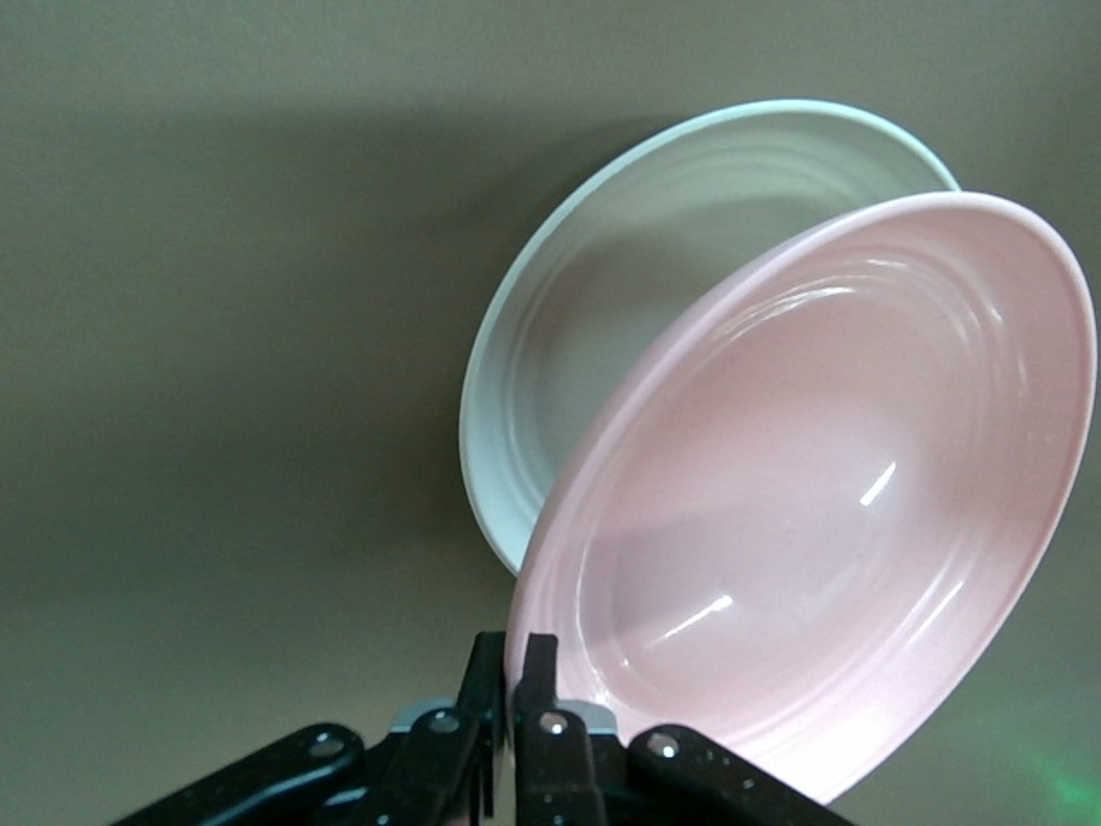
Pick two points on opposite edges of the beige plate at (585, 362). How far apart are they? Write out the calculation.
Real size ≈ 17.4 cm
Edges: (460, 454), (860, 110)
Size in pixels = √((860 - 460)² + (454 - 110)²) = 528 px
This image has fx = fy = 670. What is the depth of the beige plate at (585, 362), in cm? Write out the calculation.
Depth = focal length · real size / size in pixels = 670 · 17.4 / 528 = 22.1 cm
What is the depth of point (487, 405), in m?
0.217
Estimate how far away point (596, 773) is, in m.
0.109
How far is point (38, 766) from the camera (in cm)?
25.4
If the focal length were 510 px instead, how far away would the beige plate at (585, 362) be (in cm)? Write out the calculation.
Depth = focal length · real size / size in pixels = 510 · 17.4 / 528 = 16.8 cm
